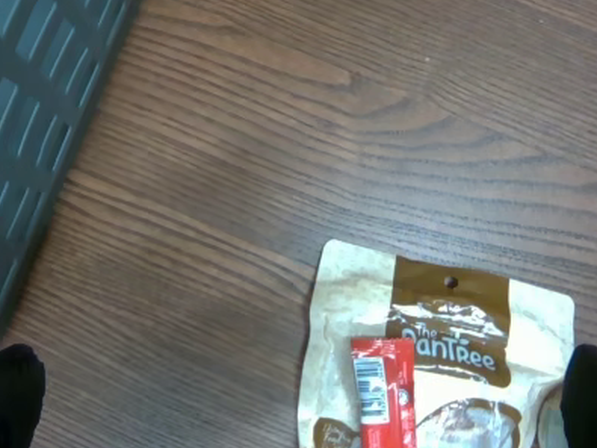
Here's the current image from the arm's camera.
* **fingertip approach distance the tan snack pouch:** 5.8 in
* **L/R offset from the jaws to the tan snack pouch:** 4.3 in to the right
